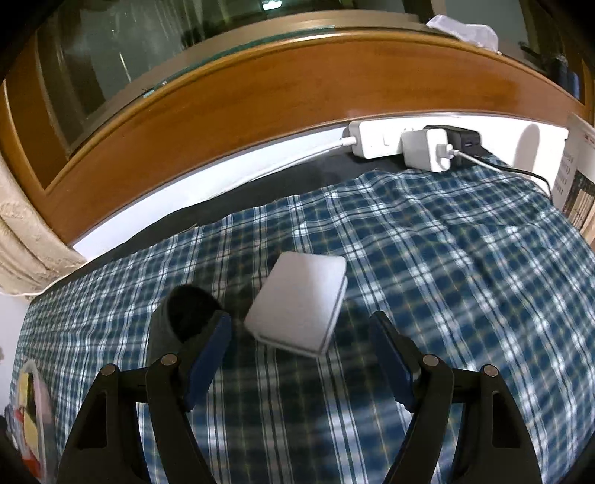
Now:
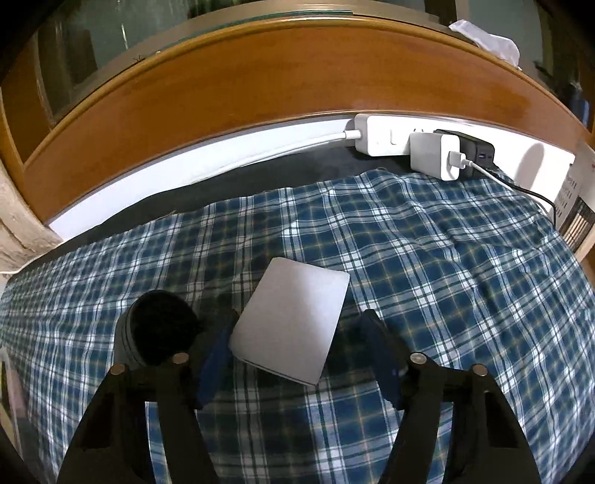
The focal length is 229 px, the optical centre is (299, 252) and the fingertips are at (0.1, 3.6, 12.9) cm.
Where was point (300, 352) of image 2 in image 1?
[307, 328]
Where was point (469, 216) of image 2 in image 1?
[463, 202]
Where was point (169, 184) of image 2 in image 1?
[187, 201]
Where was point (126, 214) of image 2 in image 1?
[150, 231]
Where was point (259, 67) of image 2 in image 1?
[258, 89]
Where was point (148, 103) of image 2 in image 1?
[159, 131]
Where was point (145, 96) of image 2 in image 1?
[156, 124]
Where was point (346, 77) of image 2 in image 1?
[337, 89]
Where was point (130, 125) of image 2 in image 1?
[145, 151]
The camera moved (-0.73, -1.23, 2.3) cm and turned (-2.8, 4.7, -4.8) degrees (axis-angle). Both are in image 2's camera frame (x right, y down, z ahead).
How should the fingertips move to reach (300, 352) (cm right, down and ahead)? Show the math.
In image 1: (307, 328)
Lens distortion: too large to triangulate
Depth by eye ≈ 9.5 cm
Right of the camera ≈ 0.0 cm
Down from the camera ≈ 4.4 cm
Offset = (right, down, depth) - fingertips = (0.0, 4.4, 9.5) - (0.1, 3.6, 12.9) = (-0.1, 0.8, -3.4) cm
If I closed now, would that point be between the fingertips? maybe
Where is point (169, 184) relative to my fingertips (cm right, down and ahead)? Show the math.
In image 1: (187, 201)
Lens distortion: too large to triangulate
Depth by eye ≈ 23.3 cm
Right of the camera ≈ -15.5 cm
Down from the camera ≈ -8.1 cm
Offset = (right, down, depth) - fingertips = (-15.5, -8.1, 23.3) - (0.1, 3.6, 12.9) = (-15.6, -11.7, 10.4) cm
If I closed now, would that point be between the fingertips? no
